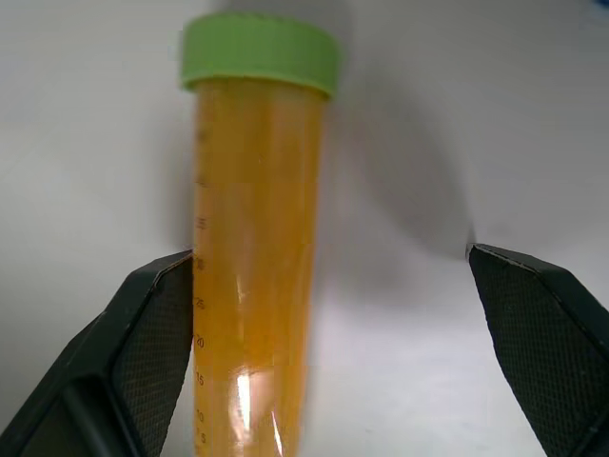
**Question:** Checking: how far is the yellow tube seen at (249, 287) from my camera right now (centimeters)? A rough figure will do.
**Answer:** The depth of the yellow tube seen at (249, 287) is 8 cm.

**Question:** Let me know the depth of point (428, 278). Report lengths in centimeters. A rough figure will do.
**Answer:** Relative to the camera, point (428, 278) sits at a depth of 11 cm.

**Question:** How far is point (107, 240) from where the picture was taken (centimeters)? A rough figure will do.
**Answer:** The depth at point (107, 240) is 11 cm.

